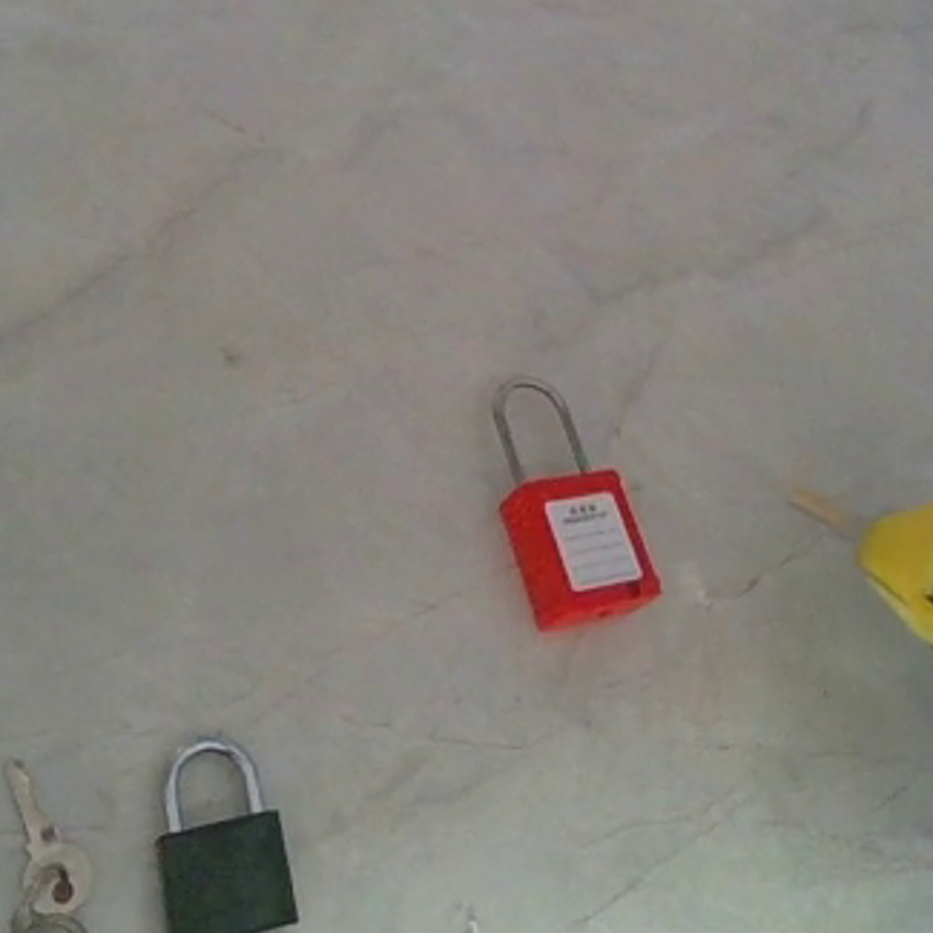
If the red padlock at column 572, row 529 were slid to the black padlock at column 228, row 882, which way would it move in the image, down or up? down
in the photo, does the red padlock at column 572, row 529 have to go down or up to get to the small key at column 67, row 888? down
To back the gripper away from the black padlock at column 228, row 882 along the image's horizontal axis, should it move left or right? right
